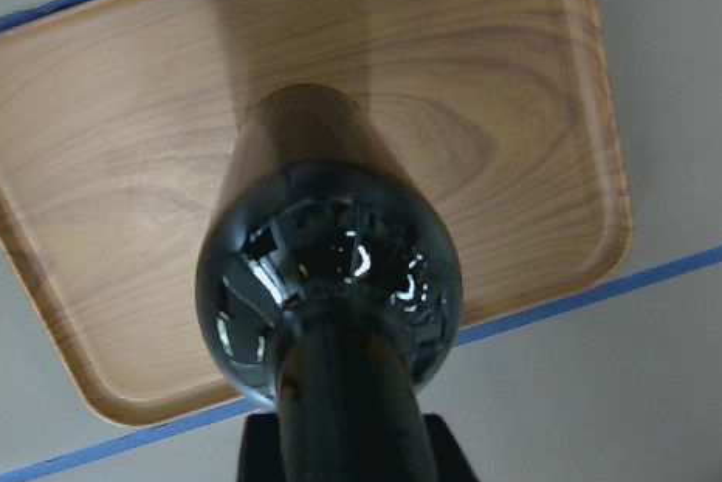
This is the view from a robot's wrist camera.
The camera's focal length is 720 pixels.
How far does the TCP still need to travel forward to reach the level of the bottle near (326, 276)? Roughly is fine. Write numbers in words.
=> Two centimetres
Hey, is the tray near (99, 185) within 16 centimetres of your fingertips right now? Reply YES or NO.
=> NO
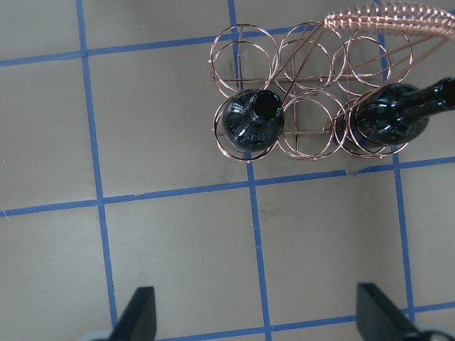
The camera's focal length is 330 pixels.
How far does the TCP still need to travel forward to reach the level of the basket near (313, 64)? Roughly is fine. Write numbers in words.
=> Thirty-eight centimetres
